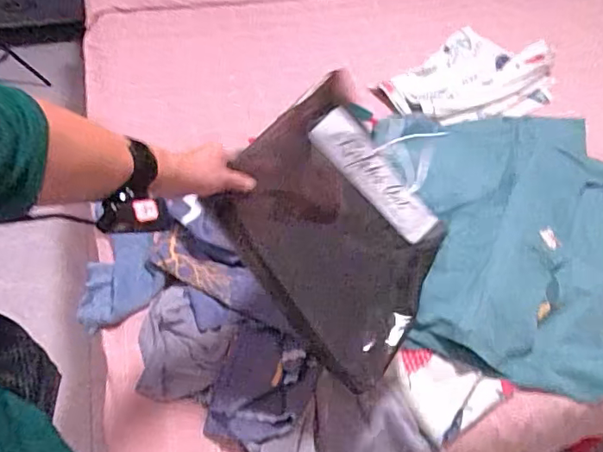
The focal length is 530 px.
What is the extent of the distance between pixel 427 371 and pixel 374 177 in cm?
33.4

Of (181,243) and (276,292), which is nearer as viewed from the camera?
(276,292)

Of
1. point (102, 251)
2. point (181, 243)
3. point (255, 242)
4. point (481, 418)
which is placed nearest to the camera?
point (255, 242)

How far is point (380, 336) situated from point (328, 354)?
0.269 ft

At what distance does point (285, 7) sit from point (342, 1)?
17.8 cm

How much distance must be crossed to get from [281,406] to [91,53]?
47.86 inches

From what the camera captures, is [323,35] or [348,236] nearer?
[348,236]

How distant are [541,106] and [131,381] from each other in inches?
45.66

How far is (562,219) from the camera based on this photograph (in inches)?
40.19

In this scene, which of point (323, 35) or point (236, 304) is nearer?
point (236, 304)

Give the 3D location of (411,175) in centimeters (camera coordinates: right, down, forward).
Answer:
(16.0, -7.3, 76.0)

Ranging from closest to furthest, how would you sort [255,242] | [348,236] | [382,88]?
[255,242] → [348,236] → [382,88]

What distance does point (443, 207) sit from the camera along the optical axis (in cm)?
96.0

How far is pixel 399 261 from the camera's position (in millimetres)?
776

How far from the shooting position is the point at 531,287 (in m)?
0.91

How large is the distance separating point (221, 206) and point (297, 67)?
0.96 m

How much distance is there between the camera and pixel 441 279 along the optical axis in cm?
89.3

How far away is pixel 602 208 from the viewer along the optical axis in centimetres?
107.6

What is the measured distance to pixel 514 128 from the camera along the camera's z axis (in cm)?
116.2

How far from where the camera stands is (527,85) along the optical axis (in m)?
1.35

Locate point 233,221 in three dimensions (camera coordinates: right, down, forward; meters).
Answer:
(-0.087, -0.006, 0.682)

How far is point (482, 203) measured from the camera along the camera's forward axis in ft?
3.34

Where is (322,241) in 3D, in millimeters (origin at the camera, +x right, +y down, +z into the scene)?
(30, 21, 747)
